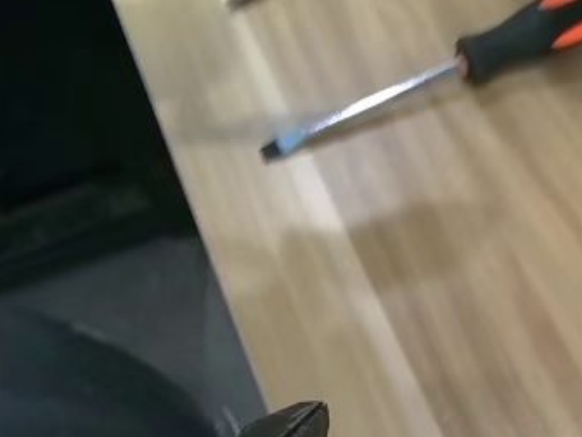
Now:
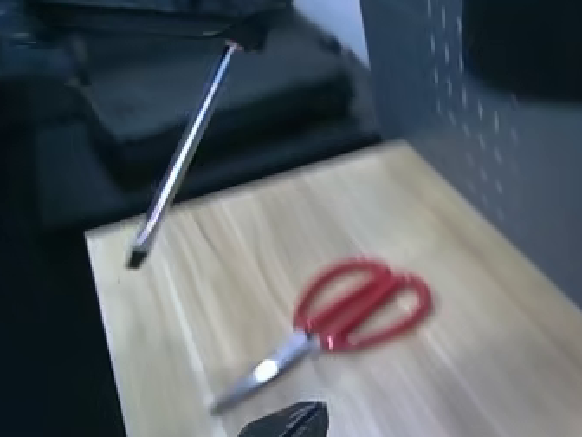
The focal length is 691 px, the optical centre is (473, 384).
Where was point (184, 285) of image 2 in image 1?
out of view
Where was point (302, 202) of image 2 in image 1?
out of view
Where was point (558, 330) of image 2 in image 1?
out of view
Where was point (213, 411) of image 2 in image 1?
[234, 6]
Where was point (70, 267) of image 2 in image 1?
out of view
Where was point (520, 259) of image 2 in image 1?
out of view
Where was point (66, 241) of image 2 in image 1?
out of view
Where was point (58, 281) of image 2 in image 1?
out of view
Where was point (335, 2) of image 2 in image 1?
out of view
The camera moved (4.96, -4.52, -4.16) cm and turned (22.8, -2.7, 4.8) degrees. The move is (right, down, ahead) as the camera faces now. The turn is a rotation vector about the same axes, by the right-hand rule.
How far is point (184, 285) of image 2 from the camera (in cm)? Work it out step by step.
Match in image 1: out of view, so can't triangulate
Estimated depth ≈ 50.3 cm
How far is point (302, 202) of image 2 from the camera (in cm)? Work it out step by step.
Match in image 1: out of view, so can't triangulate
Estimated depth ≈ 58.3 cm
